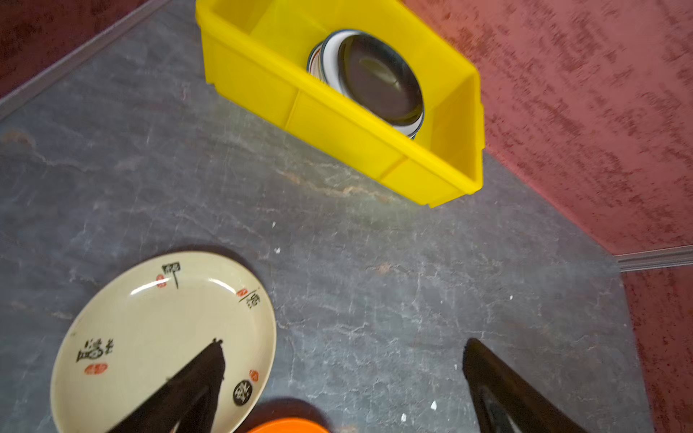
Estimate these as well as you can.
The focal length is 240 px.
Input: For the fingertips, which is closer: the yellow plastic bin seen at 246,65 or the cream plate seen at 186,300?
Output: The cream plate
